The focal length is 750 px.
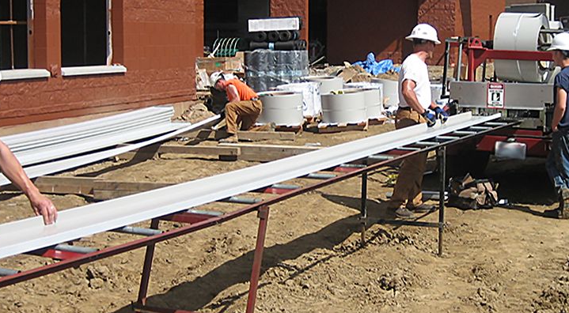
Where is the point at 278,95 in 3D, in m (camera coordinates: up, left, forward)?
(1.16, 0.11, 14.14)

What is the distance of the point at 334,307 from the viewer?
576 cm

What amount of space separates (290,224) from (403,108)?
5.75 feet

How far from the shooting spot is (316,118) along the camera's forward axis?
51.0ft

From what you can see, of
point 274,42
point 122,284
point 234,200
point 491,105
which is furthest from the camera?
point 274,42

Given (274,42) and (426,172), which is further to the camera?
(274,42)

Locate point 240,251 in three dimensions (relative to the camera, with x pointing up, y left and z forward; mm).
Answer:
(-887, 405, 6969)

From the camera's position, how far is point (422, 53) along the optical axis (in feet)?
26.1

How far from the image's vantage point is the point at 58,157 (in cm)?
942

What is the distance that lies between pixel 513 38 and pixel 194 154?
5052mm

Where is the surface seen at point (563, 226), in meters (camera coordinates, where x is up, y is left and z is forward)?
(-0.73, -2.91, 7.87)

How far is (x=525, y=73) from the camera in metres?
8.78

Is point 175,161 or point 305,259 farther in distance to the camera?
point 175,161

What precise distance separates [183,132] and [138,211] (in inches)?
274

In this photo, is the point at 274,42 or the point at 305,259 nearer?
the point at 305,259

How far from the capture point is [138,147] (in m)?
10.4

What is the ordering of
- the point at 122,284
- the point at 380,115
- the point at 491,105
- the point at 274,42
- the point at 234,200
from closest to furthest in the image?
1. the point at 234,200
2. the point at 122,284
3. the point at 491,105
4. the point at 380,115
5. the point at 274,42

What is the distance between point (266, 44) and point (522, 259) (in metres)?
12.9

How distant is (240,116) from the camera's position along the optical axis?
1322 cm

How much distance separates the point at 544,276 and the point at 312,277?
1.94m

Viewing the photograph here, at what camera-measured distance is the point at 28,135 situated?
1011cm

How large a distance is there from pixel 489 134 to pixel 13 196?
5625mm

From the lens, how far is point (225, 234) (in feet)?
24.5
